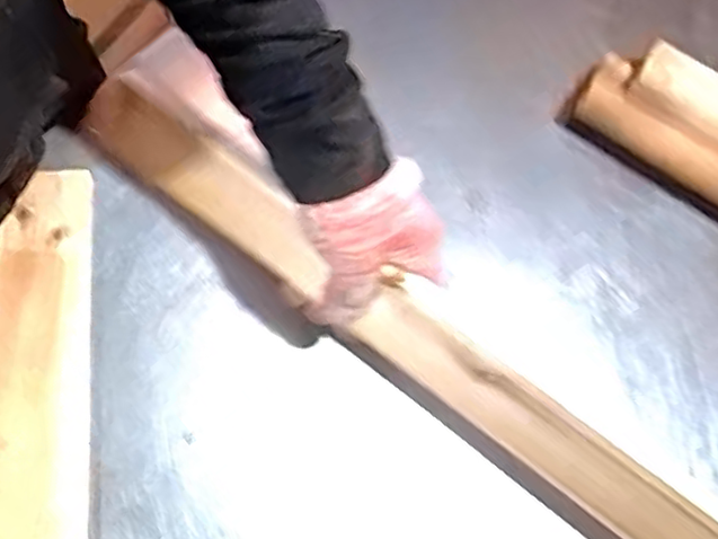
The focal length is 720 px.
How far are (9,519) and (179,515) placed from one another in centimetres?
10.1

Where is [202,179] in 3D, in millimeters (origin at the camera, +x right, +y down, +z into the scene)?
(-98, -55, 434)

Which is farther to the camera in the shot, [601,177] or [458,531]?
[601,177]

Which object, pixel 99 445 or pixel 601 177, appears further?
pixel 601 177

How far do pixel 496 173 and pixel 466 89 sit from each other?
0.070 metres

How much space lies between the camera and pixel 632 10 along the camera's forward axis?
2.041ft

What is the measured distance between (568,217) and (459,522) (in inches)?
8.75

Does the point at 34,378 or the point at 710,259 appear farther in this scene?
the point at 710,259

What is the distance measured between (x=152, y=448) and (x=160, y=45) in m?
0.285

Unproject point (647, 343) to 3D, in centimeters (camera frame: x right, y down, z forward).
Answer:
(18.0, 5.0, 52.3)

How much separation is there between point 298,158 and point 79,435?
213mm

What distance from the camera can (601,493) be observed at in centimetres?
43.4

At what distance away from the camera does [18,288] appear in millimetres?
417

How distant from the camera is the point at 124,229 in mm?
473

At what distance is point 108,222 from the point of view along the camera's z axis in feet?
1.547

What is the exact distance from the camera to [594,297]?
1.734 feet

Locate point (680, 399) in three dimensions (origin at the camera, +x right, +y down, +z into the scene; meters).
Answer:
(0.197, 0.085, 0.517)

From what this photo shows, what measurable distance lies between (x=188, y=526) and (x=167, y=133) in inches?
9.42

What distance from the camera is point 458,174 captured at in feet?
1.761

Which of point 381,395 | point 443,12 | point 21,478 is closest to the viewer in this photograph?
point 21,478

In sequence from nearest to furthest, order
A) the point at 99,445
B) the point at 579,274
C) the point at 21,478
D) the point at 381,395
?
1. the point at 21,478
2. the point at 99,445
3. the point at 381,395
4. the point at 579,274

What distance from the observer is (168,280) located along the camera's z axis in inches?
18.51

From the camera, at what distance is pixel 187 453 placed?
0.437 metres
